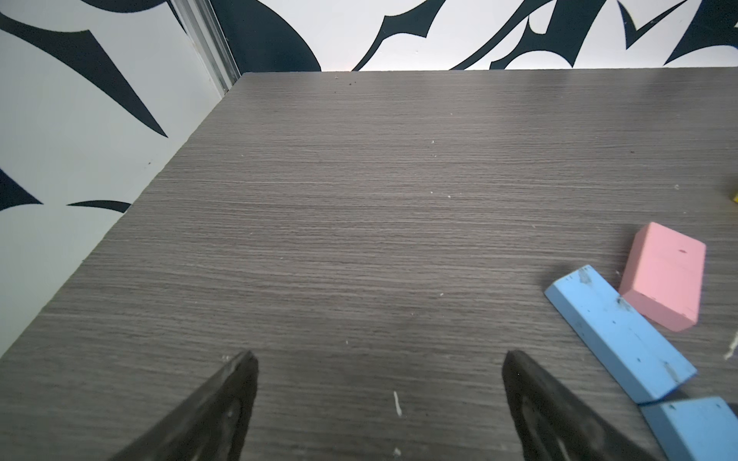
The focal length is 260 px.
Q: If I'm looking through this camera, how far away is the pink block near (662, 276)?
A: 0.153 m.
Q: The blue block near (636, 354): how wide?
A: 0.033 m.
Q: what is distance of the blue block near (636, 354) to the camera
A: 0.129 m.
